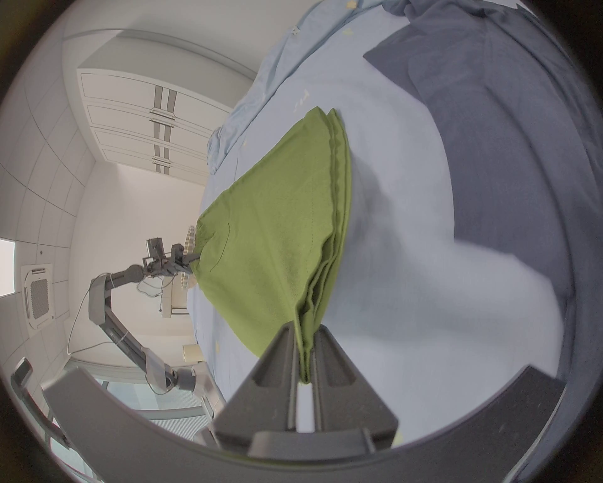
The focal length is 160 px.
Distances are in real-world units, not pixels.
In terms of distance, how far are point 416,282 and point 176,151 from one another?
2.157m

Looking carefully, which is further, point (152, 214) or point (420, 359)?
point (152, 214)

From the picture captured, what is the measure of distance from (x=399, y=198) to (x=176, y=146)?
2.039 m

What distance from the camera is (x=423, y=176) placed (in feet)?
0.307

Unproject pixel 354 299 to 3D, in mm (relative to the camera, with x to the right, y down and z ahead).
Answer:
(42, 45, 120)

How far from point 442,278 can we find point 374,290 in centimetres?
4.7

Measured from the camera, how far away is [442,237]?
80 mm

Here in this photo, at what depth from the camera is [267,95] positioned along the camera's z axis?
403mm

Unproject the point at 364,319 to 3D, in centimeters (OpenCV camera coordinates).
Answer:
(4.8, 5.8, 11.0)

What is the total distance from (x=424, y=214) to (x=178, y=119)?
5.680 ft

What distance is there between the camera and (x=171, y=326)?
2.475 metres

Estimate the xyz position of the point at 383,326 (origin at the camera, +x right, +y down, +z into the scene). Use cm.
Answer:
(5.8, 5.9, 9.8)

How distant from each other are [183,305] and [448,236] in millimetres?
3879

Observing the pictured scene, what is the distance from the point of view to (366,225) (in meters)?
0.124

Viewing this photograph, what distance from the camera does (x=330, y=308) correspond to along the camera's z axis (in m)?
0.135

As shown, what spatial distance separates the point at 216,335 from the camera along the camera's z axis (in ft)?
1.208

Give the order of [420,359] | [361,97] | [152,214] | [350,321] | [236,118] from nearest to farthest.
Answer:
[420,359], [350,321], [361,97], [236,118], [152,214]

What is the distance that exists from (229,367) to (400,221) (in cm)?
40.8

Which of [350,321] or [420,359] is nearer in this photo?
[420,359]

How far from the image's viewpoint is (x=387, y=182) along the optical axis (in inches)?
4.54

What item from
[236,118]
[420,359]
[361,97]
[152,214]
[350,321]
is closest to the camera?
[420,359]

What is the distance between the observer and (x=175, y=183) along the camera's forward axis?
212.2 cm

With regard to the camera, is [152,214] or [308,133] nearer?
[308,133]
